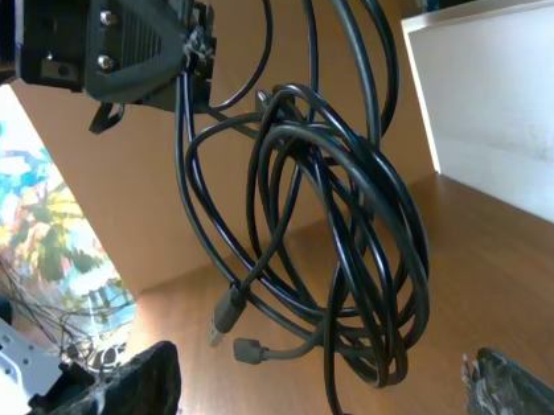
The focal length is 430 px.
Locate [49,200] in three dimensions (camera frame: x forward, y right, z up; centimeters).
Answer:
(258.9, -127.2, 4.0)

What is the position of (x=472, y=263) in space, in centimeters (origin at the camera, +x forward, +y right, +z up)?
(68.8, 33.0, -9.5)

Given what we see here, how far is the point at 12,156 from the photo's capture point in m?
2.497

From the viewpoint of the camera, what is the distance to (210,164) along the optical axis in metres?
1.003

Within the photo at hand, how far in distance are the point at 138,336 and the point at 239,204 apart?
36.0 cm

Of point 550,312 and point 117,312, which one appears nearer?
point 550,312

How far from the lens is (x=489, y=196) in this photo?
0.880 meters

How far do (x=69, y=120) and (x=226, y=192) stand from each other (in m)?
0.350

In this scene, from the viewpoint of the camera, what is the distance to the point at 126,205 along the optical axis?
1004 millimetres

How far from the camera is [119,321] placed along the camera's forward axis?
2.758 m

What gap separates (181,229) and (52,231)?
75.65 inches

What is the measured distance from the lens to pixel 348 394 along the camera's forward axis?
540 mm

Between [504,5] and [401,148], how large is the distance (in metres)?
0.463

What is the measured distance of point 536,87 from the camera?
64.1cm

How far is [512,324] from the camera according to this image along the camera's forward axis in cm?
53.7

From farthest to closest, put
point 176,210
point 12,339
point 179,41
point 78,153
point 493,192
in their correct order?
point 176,210 → point 78,153 → point 493,192 → point 12,339 → point 179,41

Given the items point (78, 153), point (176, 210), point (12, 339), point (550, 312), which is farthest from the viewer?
point (176, 210)

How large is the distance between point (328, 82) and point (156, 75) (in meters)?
0.839

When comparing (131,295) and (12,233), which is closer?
(131,295)

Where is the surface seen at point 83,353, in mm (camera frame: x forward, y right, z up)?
(2672, -1127, -864)

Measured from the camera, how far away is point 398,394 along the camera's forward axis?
20.04 inches

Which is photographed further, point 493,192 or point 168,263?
point 168,263

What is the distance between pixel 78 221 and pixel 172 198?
1.866 m
